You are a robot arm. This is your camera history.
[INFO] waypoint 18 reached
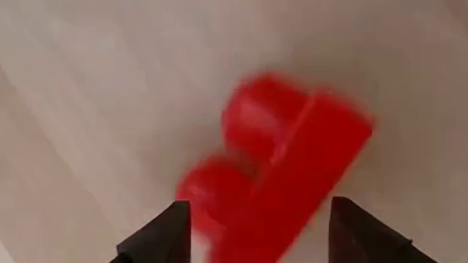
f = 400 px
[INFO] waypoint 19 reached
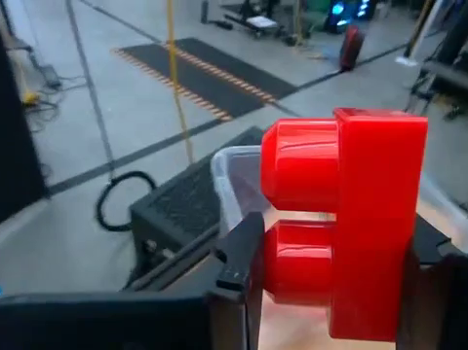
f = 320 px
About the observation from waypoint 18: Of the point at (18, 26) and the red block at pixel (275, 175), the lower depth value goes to the red block at pixel (275, 175).
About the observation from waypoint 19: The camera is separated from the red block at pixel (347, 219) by 3.1 in.
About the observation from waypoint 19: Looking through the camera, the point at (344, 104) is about 105.5 in away.
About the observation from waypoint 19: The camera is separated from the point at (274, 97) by 103.5 in.
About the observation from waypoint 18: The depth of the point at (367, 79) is 5.5 in.
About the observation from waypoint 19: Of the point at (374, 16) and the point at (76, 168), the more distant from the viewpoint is the point at (374, 16).
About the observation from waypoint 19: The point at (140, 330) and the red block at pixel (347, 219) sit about 2.3 in from each other.
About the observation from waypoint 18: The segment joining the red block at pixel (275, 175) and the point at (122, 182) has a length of 2.8 in.
